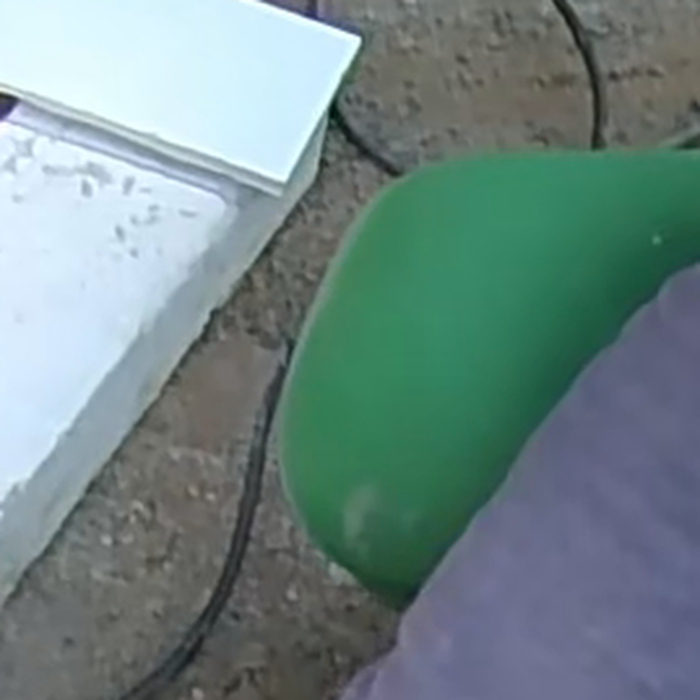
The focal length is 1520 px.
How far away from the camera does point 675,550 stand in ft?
0.905

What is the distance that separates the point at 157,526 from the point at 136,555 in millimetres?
15

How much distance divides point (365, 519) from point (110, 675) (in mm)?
275

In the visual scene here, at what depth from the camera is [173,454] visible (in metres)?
0.650

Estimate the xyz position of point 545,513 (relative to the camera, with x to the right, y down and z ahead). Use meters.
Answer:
(0.037, 0.031, 0.292)

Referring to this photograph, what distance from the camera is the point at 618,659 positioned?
0.906ft

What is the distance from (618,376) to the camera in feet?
0.984

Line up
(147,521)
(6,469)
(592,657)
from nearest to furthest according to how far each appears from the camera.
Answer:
1. (592,657)
2. (6,469)
3. (147,521)

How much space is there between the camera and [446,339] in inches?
13.96

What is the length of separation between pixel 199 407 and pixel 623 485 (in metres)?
0.401

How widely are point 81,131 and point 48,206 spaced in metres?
0.039

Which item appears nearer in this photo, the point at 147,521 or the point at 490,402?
the point at 490,402

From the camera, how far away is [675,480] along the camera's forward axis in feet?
0.909

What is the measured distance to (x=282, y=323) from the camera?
69.9 cm

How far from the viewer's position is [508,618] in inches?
11.24

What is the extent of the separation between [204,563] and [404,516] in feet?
0.932

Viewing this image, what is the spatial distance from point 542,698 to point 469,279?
0.113 metres

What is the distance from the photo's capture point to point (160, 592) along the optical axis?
62.0cm

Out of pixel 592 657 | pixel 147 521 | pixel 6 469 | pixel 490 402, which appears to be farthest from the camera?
pixel 147 521

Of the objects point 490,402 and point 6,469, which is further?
point 6,469

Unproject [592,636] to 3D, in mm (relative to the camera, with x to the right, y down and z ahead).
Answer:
(43, 52, 278)

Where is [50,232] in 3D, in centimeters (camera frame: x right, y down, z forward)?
(-12.4, -4.8, 62.1)
